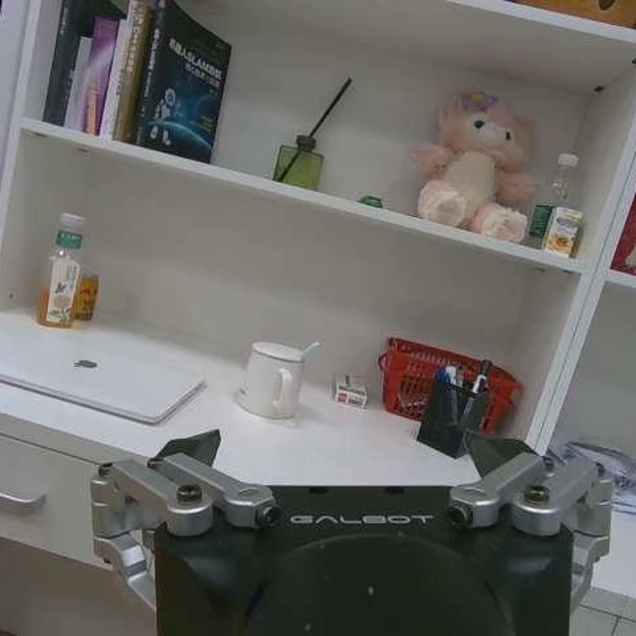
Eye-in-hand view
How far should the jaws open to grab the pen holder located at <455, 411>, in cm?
9 centimetres.

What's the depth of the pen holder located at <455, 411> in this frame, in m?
0.81 metres.

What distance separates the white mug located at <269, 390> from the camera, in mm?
758 millimetres.

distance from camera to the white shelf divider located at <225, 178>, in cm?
80 centimetres.

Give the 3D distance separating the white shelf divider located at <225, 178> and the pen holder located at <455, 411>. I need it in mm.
506 millimetres.

